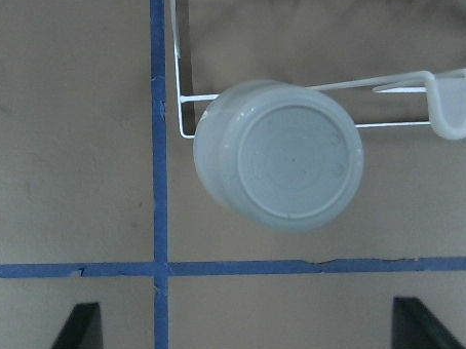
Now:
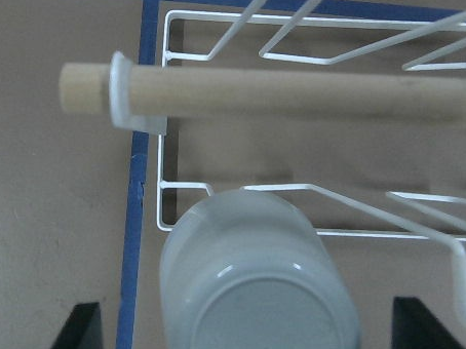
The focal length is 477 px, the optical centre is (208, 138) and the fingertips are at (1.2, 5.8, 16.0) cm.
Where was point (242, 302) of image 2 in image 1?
[272, 126]
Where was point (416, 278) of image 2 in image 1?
[403, 161]
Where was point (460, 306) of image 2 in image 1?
[434, 119]
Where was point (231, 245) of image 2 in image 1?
[259, 92]
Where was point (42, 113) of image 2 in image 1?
[69, 46]
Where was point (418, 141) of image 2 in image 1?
[397, 44]
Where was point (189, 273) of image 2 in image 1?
[229, 115]
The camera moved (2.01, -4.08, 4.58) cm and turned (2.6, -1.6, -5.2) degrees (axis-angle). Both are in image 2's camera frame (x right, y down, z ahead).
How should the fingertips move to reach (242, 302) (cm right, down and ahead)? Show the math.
Match in image 1: (272, 126)
Lens distortion: small
With the camera's turn undone = (272, 126) rotated by (-2.6, 1.6, 5.2) degrees = (285, 154)
Parallax in y = 154 − 302 = -148 px
Pixels from centre = 154 − 138 = 16 px
Depth = (focal length × move down − pixels from centre × move ahead) ÷ parallax = (477 × (-4.08) − 16 × 4.58) ÷ (-148) = (-1946.16 − 73.28) ÷ (-148) = -2019.44 ÷ (-148) = 13.6 cm
Right of the camera = (x − centre x) × depth ÷ focal length = (242 − 208) × 13.6 ÷ 477 = 1.0 cm
Down from the camera = (y − centre y) × depth ÷ focal length = (302 − 138) × 13.6 ÷ 477 = 4.7 cm
From the fingertips = (right, down, depth) − fingertips = (1.0, 4.7, 13.6) − (1.2, 5.8, 16.0) = (-0.2, -1.1, -2.4) cm
Between the fingers? maybe
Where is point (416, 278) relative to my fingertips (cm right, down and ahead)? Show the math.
Match in image 1: (403, 161)
Lens distortion: small
With the camera's turn undone = (403, 161) rotated by (-2.6, 1.6, 5.2) degrees = (416, 202)
Parallax in y = 202 − 278 = -76 px
Pixels from centre = 202 − 138 = 64 px
Depth = (focal length × move down − pixels from centre × move ahead) ÷ parallax = (477 × (-4.08) − 64 × 4.58) ÷ (-76) = (-1946.16 − 293.12) ÷ (-76) = -2239.28 ÷ (-76) = 29.5 cm
Right of the camera = (x − centre x) × depth ÷ focal length = (416 − 208) × 29.5 ÷ 477 = 12.9 cm
Down from the camera = (y − centre y) × depth ÷ focal length = (278 − 138) × 29.5 ÷ 477 = 8.7 cm
From the fingertips = (right, down, depth) − fingertips = (12.9, 8.7, 29.5) − (1.2, 5.8, 16.0) = (11.7, 2.9, 13.5) cm
Between the fingers? no
